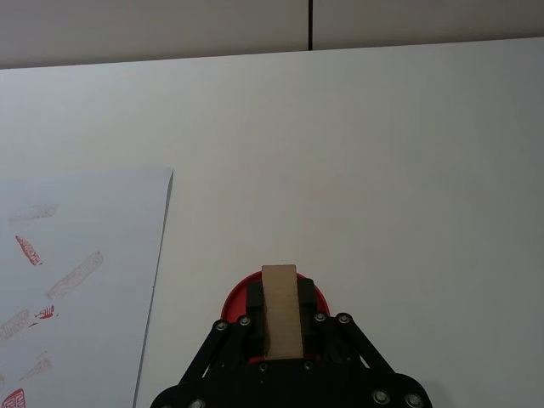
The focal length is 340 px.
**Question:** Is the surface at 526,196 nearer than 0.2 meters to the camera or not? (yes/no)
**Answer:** no

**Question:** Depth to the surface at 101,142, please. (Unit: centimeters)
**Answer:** Maybe 31.1 centimeters.

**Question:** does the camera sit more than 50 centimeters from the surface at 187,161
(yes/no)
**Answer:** no

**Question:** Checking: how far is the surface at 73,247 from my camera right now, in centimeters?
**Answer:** 24.9 centimeters, roughly.

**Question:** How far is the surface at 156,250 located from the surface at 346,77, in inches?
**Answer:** Around 9.6 inches, point to point.

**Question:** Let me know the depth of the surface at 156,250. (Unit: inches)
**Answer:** I'd estimate 9.6 inches.

